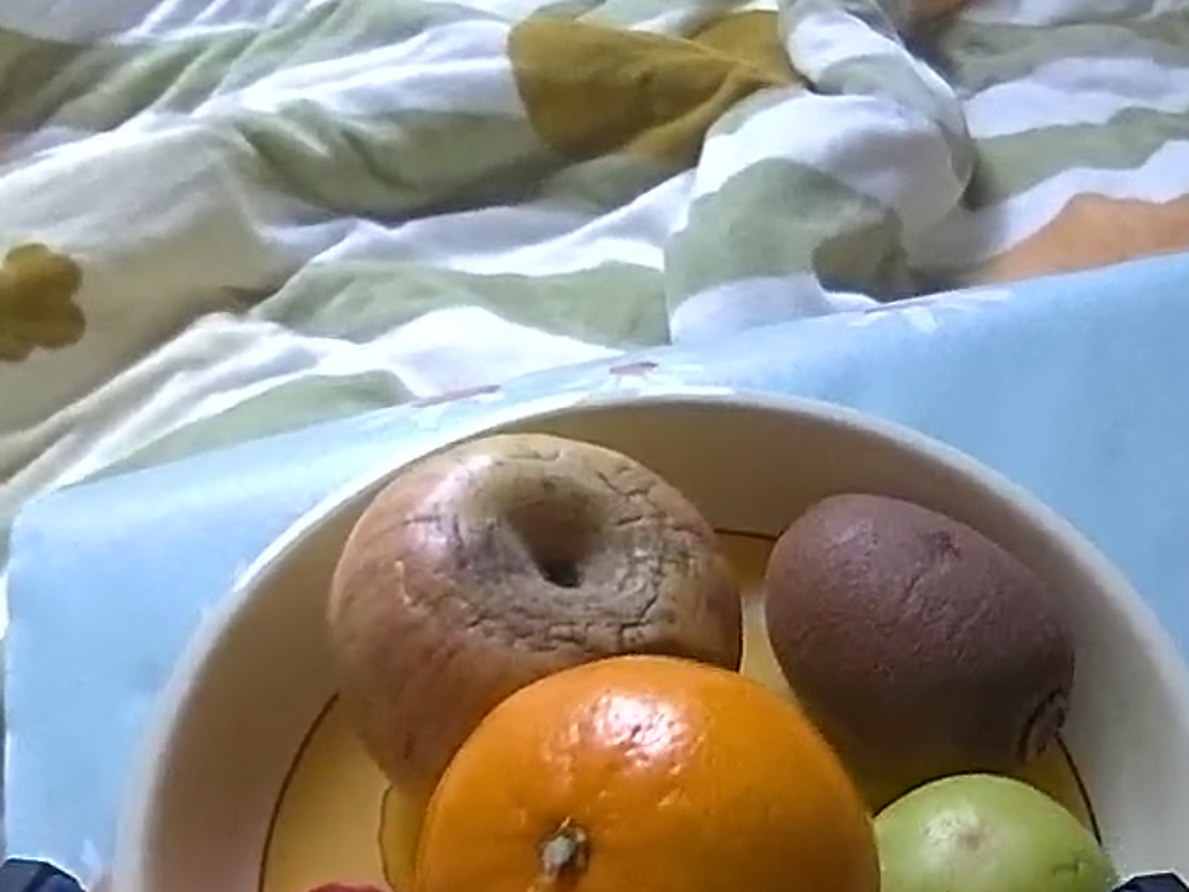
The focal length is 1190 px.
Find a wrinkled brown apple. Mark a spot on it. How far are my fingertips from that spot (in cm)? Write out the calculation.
Where the fingertips would meet: pixel (595, 847), depth: about 13.1 cm
Wrinkled brown apple: pixel (525, 554), depth: about 19.0 cm
Forward = object depth - fingertip depth = 19.0 - 13.1 = 5.9 cm
Right of the fingertips: about -1.1 cm
Down from the fingertips: about -3.2 cm
Total distance = sqrt(forward^2 + right^2 + down^2) = sqrt(5.9^2 + (-1.1)^2 + (-3.2)^2) = 6.8 cm
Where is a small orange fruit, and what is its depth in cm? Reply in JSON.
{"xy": [642, 856], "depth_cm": 12.7}
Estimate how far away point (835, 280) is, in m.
0.490
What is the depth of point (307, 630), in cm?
23.1
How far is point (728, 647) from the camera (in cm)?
19.3
